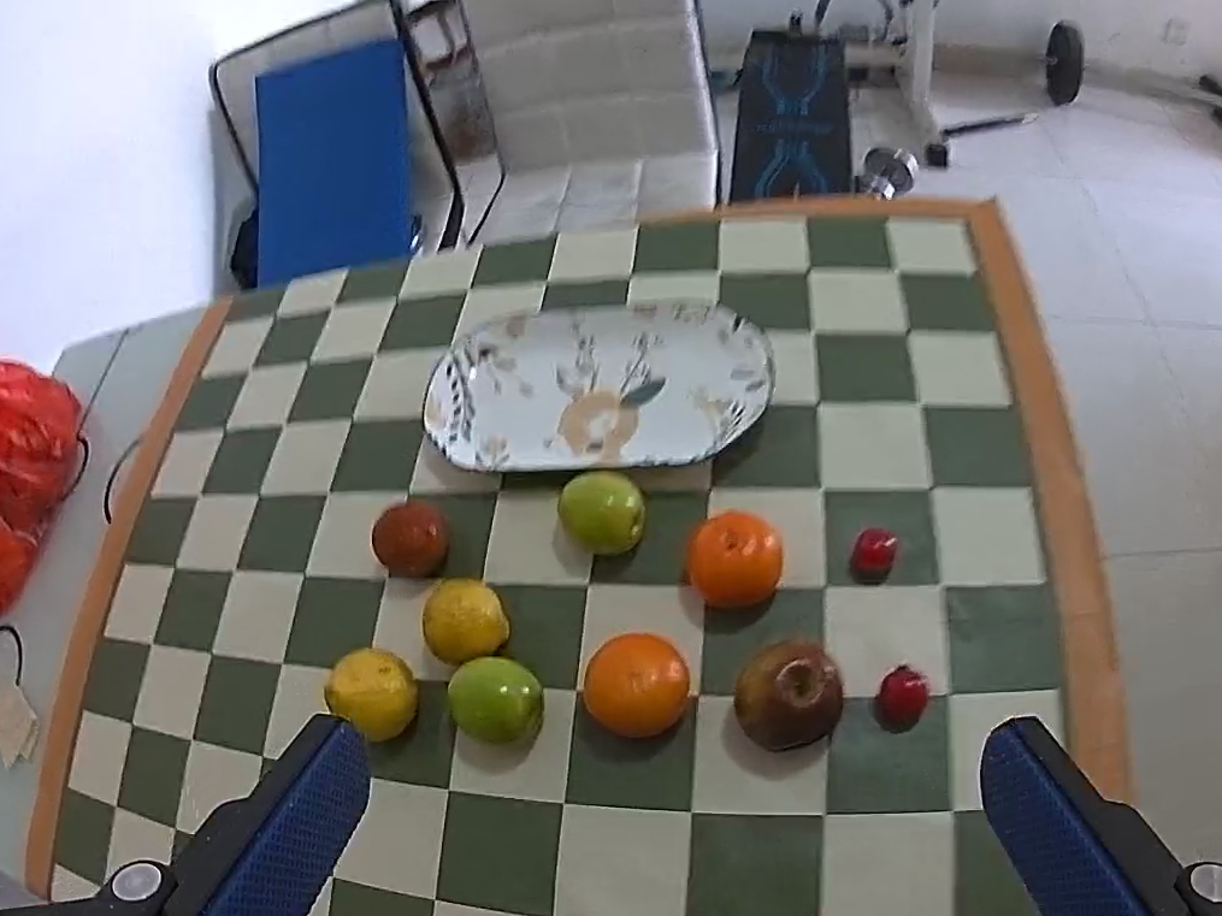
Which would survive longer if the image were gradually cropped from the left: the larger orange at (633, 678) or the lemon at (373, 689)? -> the larger orange
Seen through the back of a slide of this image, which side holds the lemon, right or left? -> right
